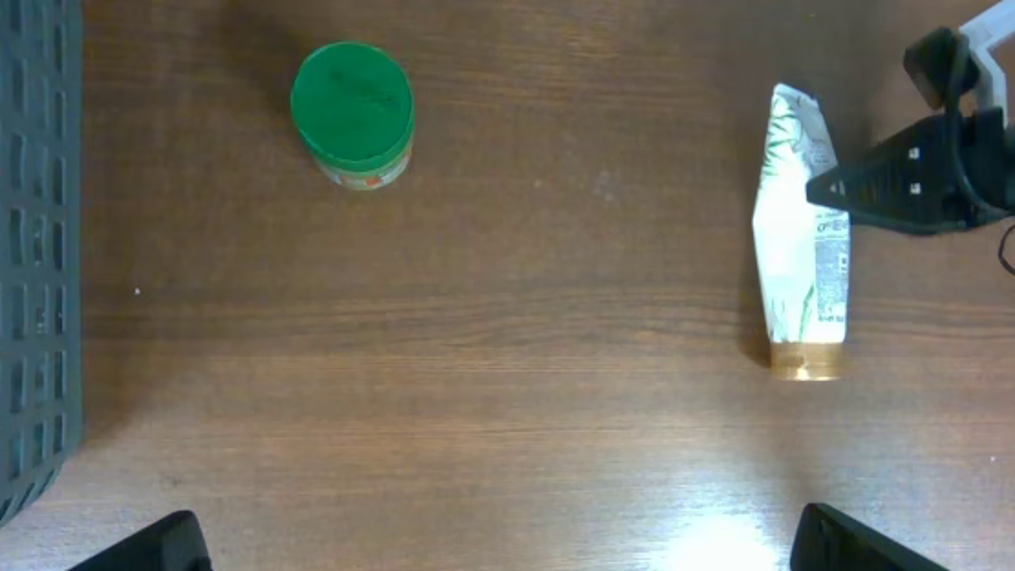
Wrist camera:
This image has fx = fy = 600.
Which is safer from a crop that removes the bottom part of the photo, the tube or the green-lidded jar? The green-lidded jar.
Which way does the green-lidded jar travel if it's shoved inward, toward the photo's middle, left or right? Right.
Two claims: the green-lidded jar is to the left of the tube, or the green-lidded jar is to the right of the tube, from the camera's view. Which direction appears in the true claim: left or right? Left.
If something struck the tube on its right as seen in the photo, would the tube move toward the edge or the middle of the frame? The middle.
